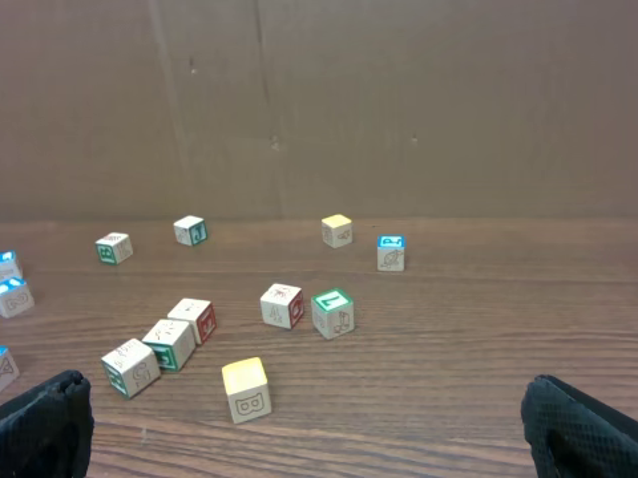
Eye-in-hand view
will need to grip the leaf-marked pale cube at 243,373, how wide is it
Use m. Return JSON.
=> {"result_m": 0.029}
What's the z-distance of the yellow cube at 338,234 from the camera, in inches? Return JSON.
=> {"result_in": 21.5}
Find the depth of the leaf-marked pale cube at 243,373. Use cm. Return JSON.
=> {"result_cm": 31.9}
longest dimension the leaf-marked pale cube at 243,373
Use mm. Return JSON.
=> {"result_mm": 41}
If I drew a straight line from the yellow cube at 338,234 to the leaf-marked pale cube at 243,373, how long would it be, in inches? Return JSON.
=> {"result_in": 10.3}
